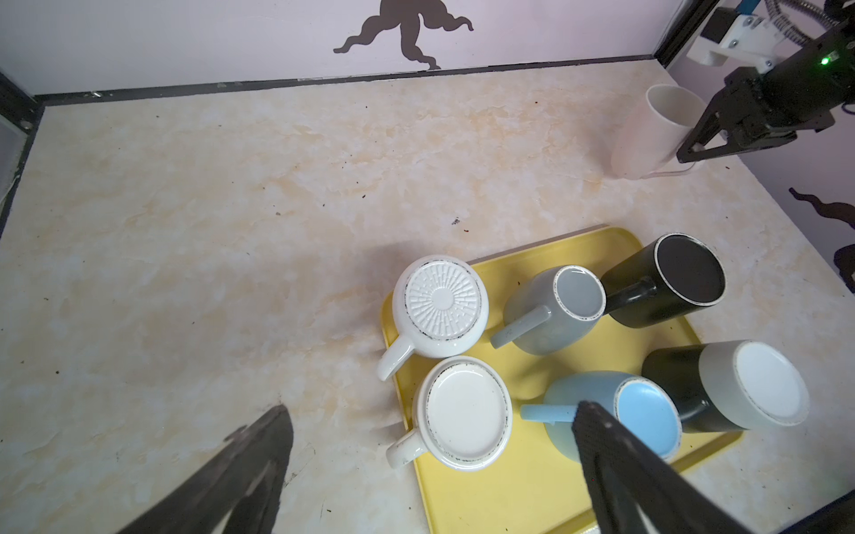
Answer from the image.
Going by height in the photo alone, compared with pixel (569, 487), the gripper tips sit higher.
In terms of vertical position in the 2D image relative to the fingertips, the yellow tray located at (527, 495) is further down.
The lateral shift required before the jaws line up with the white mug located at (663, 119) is 285 mm to the right.
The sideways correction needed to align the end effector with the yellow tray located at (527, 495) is 96 mm to the right.
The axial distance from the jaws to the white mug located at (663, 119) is 333 mm.
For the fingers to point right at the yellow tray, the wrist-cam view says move down.
